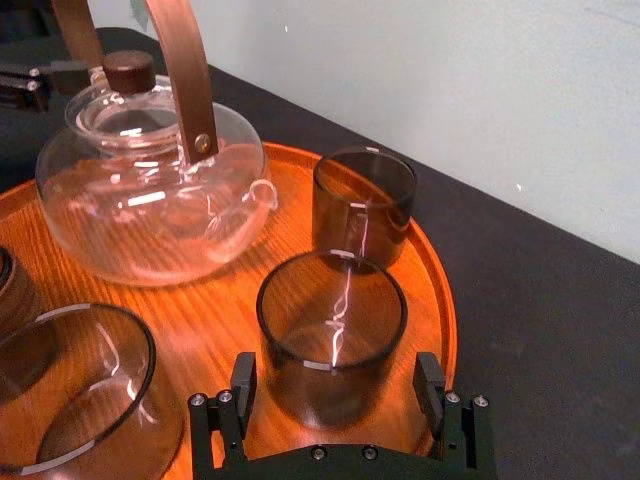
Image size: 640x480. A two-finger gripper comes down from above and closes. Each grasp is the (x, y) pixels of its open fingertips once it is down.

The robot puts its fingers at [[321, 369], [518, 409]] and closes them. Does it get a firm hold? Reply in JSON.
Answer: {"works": false, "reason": "slips"}

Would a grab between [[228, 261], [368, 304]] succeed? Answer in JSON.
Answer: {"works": false, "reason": "finger_hits_object"}

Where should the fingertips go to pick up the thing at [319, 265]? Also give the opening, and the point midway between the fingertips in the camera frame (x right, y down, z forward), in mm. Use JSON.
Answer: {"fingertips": [[238, 331], [418, 352]], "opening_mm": 90, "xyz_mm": [3, 47, 195]}

